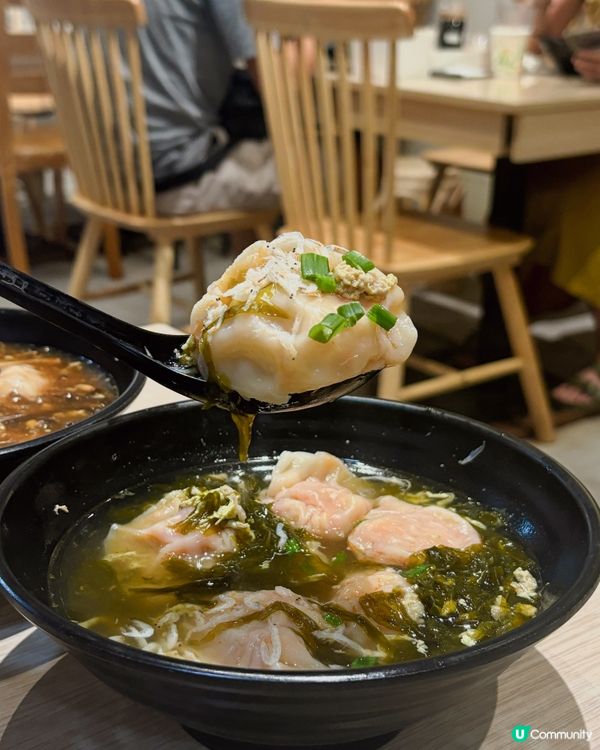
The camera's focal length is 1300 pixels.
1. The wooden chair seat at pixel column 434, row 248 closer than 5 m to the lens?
Yes.
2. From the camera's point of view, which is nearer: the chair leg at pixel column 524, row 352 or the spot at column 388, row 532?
The spot at column 388, row 532.
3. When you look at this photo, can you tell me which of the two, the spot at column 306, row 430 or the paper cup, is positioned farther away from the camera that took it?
The paper cup.
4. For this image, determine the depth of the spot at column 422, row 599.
About 1.17 m.
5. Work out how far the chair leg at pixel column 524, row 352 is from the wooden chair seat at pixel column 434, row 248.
About 0.29 m.
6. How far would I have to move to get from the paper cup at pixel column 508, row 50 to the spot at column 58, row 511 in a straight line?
About 1.57 m.
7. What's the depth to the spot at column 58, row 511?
About 1.24 m.
